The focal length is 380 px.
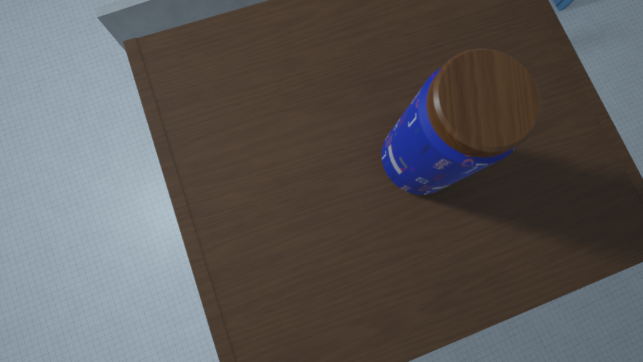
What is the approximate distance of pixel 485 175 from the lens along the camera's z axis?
0.318 m

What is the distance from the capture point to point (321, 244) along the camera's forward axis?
300 mm

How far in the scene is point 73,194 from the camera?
5.227 feet

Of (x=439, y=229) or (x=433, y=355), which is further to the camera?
(x=433, y=355)

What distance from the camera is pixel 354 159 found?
315mm

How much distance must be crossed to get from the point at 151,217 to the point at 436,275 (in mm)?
1519

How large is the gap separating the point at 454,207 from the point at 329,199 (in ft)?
0.336

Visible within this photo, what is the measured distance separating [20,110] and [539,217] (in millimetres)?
2019

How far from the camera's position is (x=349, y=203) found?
30.8 cm

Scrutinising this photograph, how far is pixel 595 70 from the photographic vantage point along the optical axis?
1842 mm

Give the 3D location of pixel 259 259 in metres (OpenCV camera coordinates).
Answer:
(-0.048, 0.060, 0.295)

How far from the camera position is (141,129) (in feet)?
5.457

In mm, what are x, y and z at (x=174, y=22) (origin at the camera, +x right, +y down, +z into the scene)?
(-332, -358, 868)

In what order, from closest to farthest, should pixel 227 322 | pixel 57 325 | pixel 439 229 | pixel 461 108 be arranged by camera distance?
1. pixel 461 108
2. pixel 227 322
3. pixel 439 229
4. pixel 57 325

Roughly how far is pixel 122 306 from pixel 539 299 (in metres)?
1.600

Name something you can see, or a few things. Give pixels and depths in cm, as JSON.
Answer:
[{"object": "jar", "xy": [462, 121], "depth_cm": 19.3}]

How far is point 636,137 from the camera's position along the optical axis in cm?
178.4

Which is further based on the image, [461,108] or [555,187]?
[555,187]
